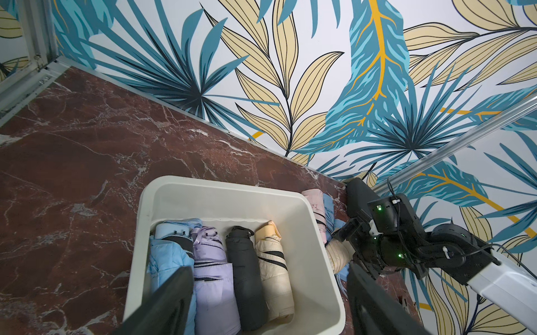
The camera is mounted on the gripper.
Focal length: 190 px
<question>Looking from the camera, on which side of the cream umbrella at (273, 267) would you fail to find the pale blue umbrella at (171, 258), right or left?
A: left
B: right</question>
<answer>B</answer>
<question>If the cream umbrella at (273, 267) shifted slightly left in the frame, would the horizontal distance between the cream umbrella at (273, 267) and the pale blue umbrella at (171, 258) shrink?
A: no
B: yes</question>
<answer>B</answer>
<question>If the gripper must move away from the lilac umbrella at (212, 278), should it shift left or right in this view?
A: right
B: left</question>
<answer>A</answer>
